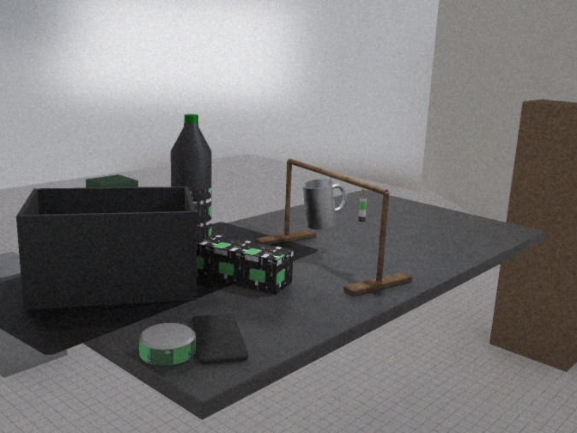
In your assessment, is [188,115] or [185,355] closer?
[185,355]

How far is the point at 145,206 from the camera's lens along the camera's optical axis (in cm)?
132.2

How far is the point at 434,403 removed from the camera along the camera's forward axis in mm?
2523

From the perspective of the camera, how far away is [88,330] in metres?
1.062

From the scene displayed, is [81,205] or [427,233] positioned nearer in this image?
[81,205]

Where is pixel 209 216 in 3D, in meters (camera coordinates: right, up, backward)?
(-0.173, 0.001, -1.410)

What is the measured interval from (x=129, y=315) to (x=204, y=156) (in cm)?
39.5

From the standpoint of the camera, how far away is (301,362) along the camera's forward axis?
3.342 ft

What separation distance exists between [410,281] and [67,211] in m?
0.715

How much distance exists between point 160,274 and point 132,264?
0.173ft

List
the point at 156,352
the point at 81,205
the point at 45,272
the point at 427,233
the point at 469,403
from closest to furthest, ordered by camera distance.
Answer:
the point at 156,352
the point at 45,272
the point at 81,205
the point at 427,233
the point at 469,403

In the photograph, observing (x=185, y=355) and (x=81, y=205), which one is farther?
(x=81, y=205)

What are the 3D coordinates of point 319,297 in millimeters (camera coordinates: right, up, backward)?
(61, -157, -1230)

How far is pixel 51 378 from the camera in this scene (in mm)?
2615

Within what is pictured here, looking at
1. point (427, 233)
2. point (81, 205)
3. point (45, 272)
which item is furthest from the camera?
point (427, 233)

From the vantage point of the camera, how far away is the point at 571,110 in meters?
2.585

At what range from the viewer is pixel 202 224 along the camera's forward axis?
1.393 m

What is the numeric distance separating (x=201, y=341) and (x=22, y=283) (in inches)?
13.59

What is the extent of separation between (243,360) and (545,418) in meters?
1.896

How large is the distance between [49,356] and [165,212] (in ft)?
6.169

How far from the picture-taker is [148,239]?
1.145 meters

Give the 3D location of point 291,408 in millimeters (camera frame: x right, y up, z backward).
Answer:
(12, -741, -2458)

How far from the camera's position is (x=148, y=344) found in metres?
0.954
